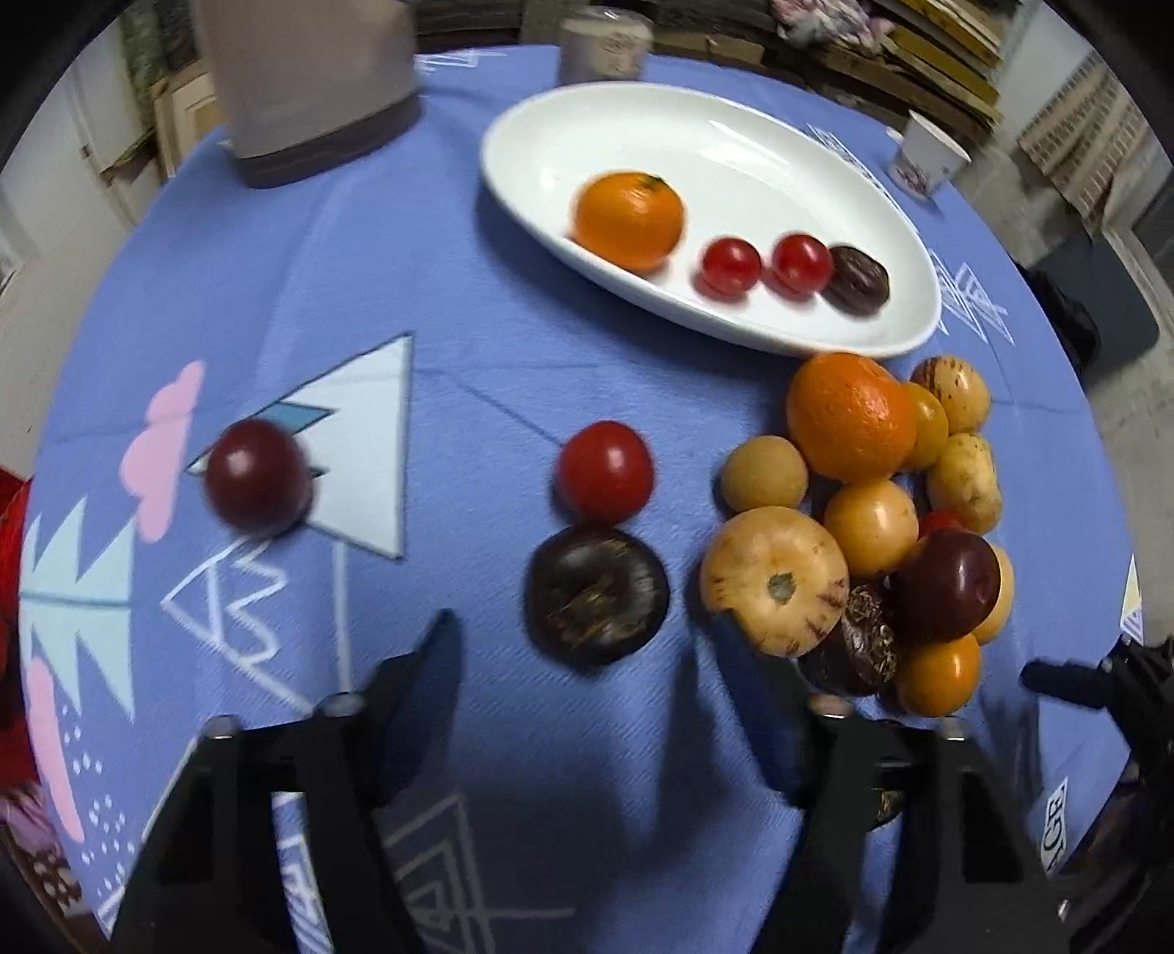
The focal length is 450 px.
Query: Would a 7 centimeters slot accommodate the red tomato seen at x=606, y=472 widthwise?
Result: yes
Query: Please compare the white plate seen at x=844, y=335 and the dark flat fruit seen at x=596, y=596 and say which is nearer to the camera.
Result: the dark flat fruit
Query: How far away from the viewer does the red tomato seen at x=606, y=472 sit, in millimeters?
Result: 127 millimeters
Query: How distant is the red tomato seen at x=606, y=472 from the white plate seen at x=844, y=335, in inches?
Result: 5.7 inches
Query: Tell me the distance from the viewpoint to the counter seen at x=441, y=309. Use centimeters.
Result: 17.0 centimeters
